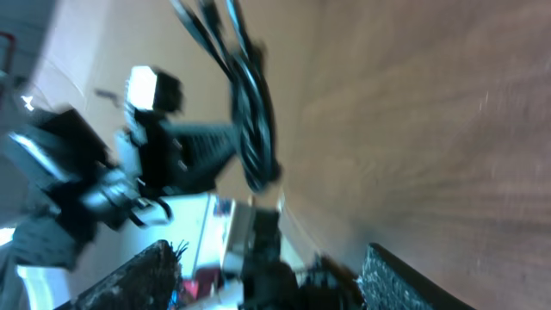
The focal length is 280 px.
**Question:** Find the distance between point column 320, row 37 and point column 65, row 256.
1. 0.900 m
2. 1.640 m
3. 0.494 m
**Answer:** 1

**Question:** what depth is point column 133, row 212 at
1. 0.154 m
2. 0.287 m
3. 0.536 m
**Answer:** 2

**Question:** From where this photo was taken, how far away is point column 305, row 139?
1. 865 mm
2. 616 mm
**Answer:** 1

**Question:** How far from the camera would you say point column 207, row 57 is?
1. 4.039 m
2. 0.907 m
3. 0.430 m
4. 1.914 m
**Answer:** 2

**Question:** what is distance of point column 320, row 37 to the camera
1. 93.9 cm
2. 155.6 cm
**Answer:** 1

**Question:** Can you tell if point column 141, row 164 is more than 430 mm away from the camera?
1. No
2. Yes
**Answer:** 1

